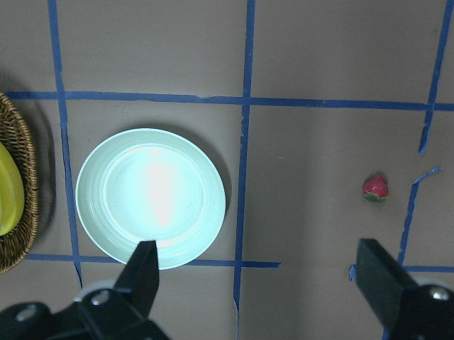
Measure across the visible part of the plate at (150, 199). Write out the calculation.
Actual size ≈ 19.7 cm
Edges: (75, 185), (225, 210)
Size in the image = √((225 - 75)² + (210 - 185)²) = 152 px
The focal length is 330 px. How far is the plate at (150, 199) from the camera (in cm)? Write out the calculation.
Depth = focal length × actual size / size in the image = 330 × 19.7 / 152 = 42.8 cm
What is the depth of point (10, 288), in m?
0.504
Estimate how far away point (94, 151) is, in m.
0.420
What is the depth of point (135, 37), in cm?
40.7
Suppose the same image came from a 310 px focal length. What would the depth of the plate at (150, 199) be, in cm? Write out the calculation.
Depth = focal length × actual size / size in the image = 310 × 19.7 / 152 = 40.2 cm
